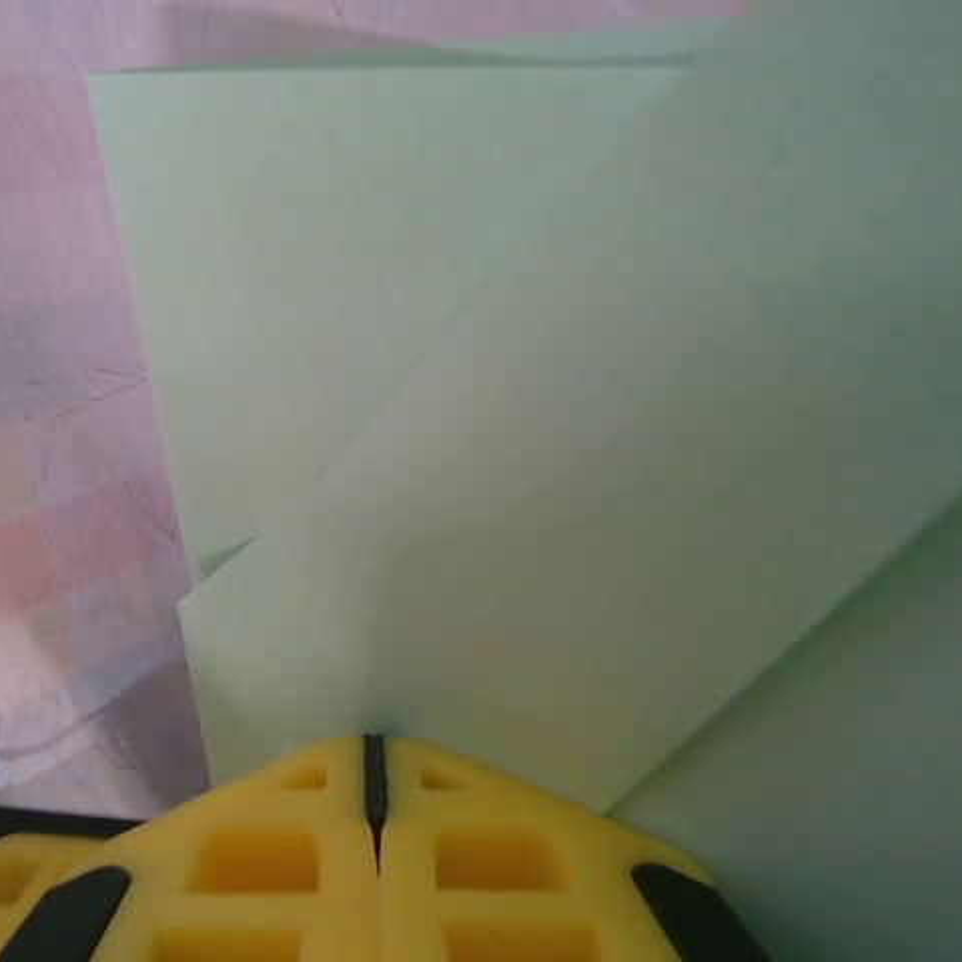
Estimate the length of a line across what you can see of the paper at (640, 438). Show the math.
True size ≈ 3.2 cm
Opposite edges: (489, 281), (816, 620)
Size in pixels = √((816 - 489)² + (620 - 281)²) = 471 px
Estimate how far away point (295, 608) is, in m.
0.092
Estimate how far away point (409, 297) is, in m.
0.064
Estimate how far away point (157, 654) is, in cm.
14.0
